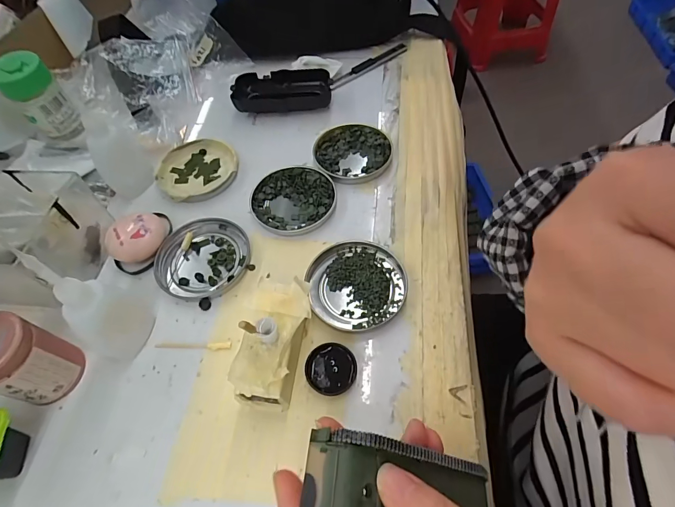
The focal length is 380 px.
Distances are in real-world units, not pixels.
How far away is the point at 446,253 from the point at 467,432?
0.137m

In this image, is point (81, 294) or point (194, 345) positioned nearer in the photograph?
point (81, 294)

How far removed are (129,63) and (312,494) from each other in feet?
1.622

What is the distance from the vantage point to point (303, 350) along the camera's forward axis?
0.278 m

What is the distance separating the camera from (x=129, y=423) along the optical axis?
0.258 metres

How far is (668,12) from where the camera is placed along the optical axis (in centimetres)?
180.7

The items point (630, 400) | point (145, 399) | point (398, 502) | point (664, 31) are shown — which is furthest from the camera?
point (664, 31)

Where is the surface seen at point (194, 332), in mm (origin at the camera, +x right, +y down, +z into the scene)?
(-111, 62, 292)

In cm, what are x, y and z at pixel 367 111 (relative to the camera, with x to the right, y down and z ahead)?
(3.8, -18.1, 47.9)

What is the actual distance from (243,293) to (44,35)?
43.3 centimetres

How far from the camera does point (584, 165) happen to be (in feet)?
0.607

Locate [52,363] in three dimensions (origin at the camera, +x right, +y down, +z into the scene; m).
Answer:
(-0.191, 0.074, 0.252)

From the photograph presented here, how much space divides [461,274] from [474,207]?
99.5 centimetres

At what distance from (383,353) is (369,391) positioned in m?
0.029

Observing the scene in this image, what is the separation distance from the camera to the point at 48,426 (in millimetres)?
260

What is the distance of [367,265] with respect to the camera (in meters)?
0.307

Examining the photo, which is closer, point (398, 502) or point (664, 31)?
point (398, 502)

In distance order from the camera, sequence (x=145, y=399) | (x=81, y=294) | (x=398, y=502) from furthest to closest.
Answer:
1. (x=145, y=399)
2. (x=81, y=294)
3. (x=398, y=502)

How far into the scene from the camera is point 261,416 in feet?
0.837

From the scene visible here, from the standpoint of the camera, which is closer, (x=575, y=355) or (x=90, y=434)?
(x=575, y=355)

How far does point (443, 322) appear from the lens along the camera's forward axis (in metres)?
0.284

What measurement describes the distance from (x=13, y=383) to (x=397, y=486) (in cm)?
23.9

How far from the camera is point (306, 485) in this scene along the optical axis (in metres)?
0.160
